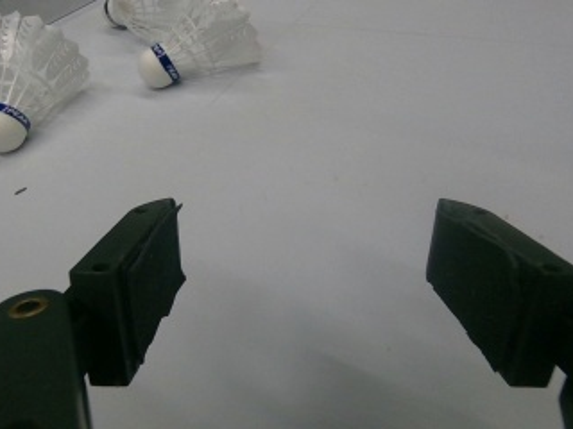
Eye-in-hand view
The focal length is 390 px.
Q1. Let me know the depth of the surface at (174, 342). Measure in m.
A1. I'd say 0.136 metres.

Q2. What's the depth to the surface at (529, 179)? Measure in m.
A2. The camera is 0.181 metres from the surface at (529, 179).

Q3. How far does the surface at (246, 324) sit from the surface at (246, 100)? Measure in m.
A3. Just about 0.154 metres.

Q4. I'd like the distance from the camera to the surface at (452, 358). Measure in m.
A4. Maybe 0.126 metres.

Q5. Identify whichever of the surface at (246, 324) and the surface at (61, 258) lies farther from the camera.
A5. The surface at (61, 258) is farther.

